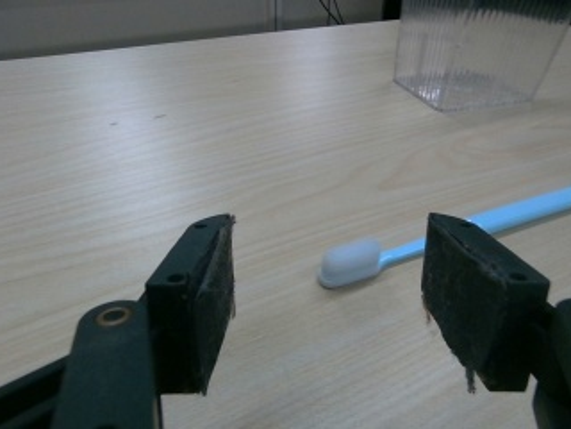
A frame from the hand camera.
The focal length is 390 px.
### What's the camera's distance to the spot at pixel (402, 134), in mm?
~277 millimetres.

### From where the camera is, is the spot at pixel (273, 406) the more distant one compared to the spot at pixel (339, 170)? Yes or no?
No.

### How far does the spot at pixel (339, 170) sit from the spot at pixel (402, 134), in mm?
~70 millimetres.

